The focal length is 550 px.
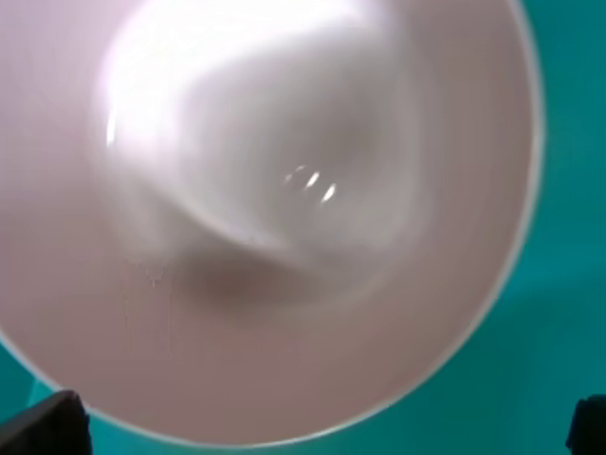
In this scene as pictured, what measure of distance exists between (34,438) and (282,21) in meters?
0.109

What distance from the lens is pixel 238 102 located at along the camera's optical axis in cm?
14.8

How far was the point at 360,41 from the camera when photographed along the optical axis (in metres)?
0.140

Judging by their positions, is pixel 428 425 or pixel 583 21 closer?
pixel 583 21

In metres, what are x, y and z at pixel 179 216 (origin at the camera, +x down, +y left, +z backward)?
(-0.003, 0.034, -0.153)

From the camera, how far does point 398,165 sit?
144 mm

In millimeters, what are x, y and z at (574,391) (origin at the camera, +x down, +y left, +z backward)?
(45, -74, -147)

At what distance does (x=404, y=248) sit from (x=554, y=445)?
70 mm

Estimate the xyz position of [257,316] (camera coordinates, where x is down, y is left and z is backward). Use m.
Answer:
(0.024, 0.012, -0.152)

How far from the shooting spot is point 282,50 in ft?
0.471

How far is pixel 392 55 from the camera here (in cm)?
14.0

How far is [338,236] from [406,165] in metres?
0.026

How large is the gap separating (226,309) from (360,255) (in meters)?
0.040

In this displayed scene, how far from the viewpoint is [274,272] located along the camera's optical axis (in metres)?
0.153

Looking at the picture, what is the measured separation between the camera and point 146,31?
14.5cm

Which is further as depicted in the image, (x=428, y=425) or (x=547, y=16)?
(x=428, y=425)

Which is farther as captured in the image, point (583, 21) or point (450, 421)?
point (450, 421)

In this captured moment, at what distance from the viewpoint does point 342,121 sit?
14.5cm

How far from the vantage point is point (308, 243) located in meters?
0.151

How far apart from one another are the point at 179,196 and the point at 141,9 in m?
0.049

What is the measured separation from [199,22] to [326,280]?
0.252 ft
